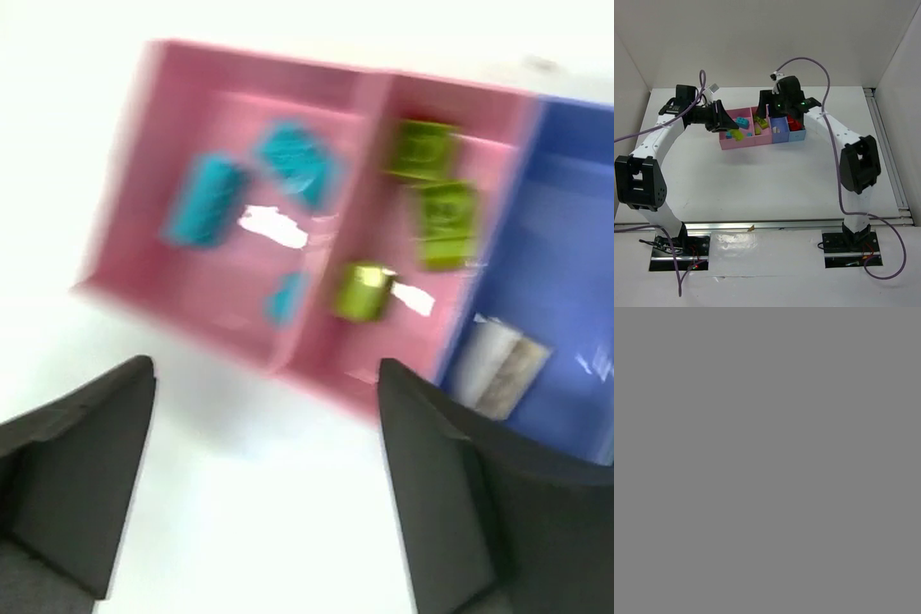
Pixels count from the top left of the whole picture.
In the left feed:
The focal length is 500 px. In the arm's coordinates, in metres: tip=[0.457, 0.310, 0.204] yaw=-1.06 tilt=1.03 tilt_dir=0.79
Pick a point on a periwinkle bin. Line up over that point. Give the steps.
Periwinkle bin: at (605, 192)
Where the gripper would land: (396, 360)
Gap right in the image: about 0.115 m
Gap up in the image: about 0.090 m
Image right, in the arm's axes = (cos(yaw), sin(yaw)) = (cos(-1.06), sin(-1.06)) = (0.489, -0.872)
Image up, in the arm's axes = (-sin(yaw), cos(yaw)) = (0.872, 0.489)
Move = gap right * image right + gap up * image up = 0.115 * (0.489, -0.872) + 0.090 * (0.872, 0.489) = (0.135, -0.056) m
Target = tip + move = (0.457, 0.310) + (0.135, -0.056) = (0.592, 0.254) m
Distance to move = sqrt(0.135^2 + (-0.056)^2) = 0.146 m
Lined up already (within 0.02 m)? 0.146 >= 0.02, so no
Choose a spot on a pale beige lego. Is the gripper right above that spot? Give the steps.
Pale beige lego: at (503, 365)
Where the gripper would land: (396, 360)
Gap right in the image: about 0.061 m
Gap up in the image: about -0.001 m
Image right, in the arm's axes = (cos(yaw), sin(yaw)) = (cos(-1.06), sin(-1.06)) = (0.489, -0.872)
Image up, in the arm's axes = (-sin(yaw), cos(yaw)) = (0.872, 0.489)
Move = gap right * image right + gap up * image up = 0.061 * (0.489, -0.872) + (-0.001) * (0.872, 0.489) = (0.029, -0.054) m
Target = tip + move = (0.457, 0.310) + (0.029, -0.054) = (0.486, 0.256) m
Distance to move = sqrt(0.029^2 + (-0.054)^2) = 0.061 m
Lined up (within 0.02 m)? 0.061 >= 0.02, so no
